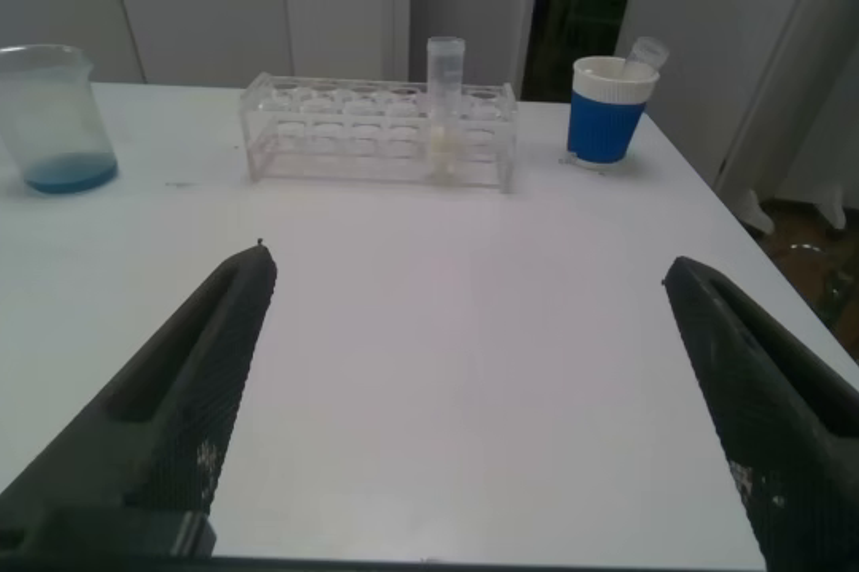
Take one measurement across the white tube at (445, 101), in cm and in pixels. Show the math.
True size ≈ 12.2 cm
Edge pixels: (445, 37), (445, 183)
Apparent size = 183 - 37 = 146 px
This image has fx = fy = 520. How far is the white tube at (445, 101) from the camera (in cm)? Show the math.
Distance from the camera = focal length · true size / apparent size = 520 · 12.2 / 146 = 43.5 cm
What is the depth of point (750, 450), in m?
0.086
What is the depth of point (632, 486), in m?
0.246
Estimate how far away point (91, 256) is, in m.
0.374
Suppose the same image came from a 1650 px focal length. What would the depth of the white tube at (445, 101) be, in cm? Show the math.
Distance from the camera = focal length · true size / apparent size = 1650 · 12.2 / 146 = 137.9 cm
